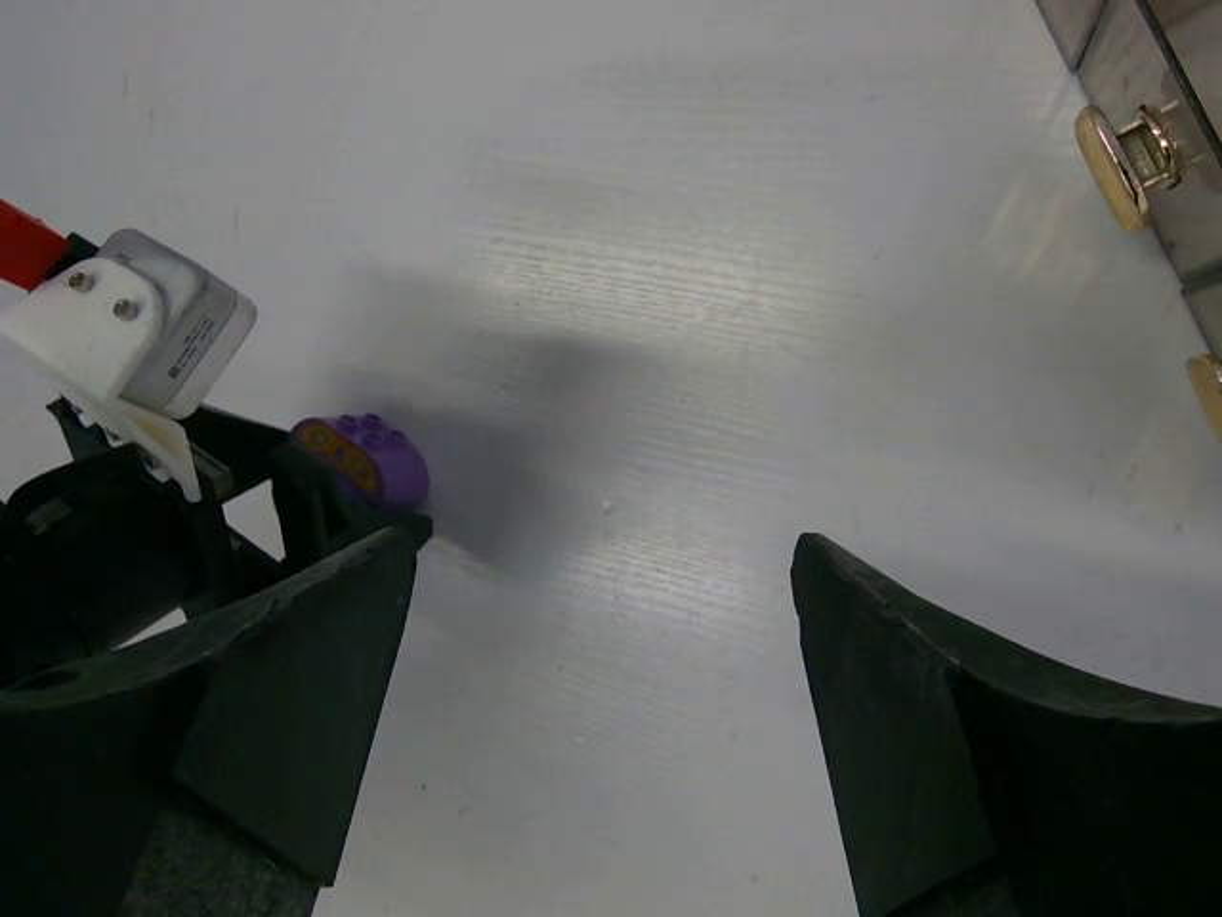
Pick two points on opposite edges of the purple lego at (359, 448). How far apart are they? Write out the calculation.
Real span ≈ 5.6 cm
Edge pixels: (330, 418), (414, 505)
Apparent span = sqrt((414 - 330)^2 + (505 - 418)^2) = 121 px
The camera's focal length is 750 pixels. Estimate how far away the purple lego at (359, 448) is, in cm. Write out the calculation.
Depth = focal length * real span / apparent span = 750 * 5.6 / 121 = 34.7 cm
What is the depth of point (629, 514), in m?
0.32
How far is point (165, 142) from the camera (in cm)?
40.8
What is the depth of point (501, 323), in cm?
33.7
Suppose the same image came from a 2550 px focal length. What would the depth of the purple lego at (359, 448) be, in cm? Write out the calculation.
Depth = focal length * real span / apparent span = 2550 * 5.6 / 121 = 118.0 cm
